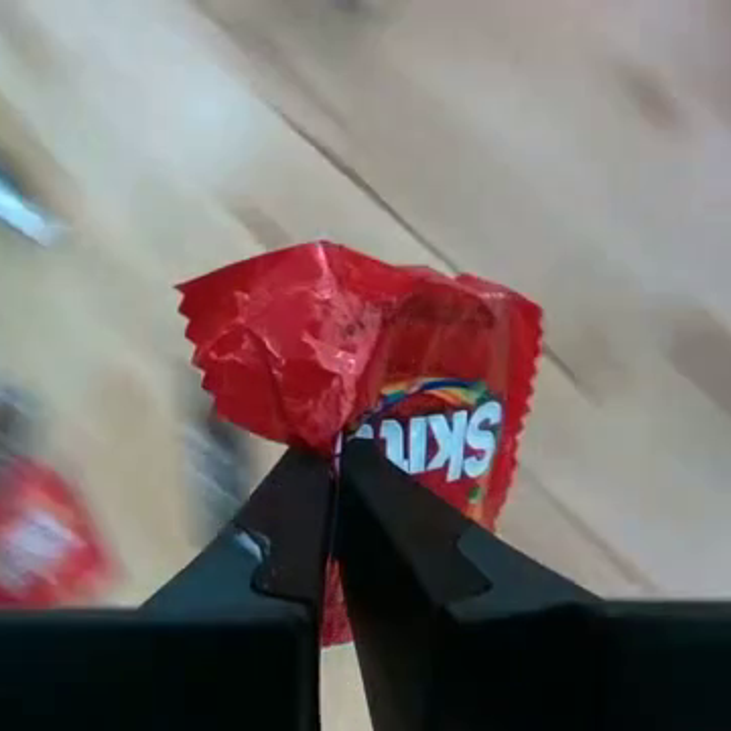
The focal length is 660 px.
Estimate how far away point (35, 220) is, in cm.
33.1
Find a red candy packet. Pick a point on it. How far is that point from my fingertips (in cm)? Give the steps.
Where the fingertips would meet: at (344, 476), depth ≈ 10.9 cm
Red candy packet: at (360, 348), depth ≈ 10.1 cm
Ahead = object depth - fingertip depth = 10.1 - 10.9 = -0.8 cm
Right of the fingertips ≈ 0.2 cm
Down from the fingertips ≈ -2.1 cm
Straight-line distance = sqrt(ahead^2 + right^2 + down^2) = sqrt((-0.8)^2 + 0.2^2 + (-2.1)^2) = 2.3 cm
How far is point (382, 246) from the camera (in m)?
0.252
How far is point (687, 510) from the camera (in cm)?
20.9
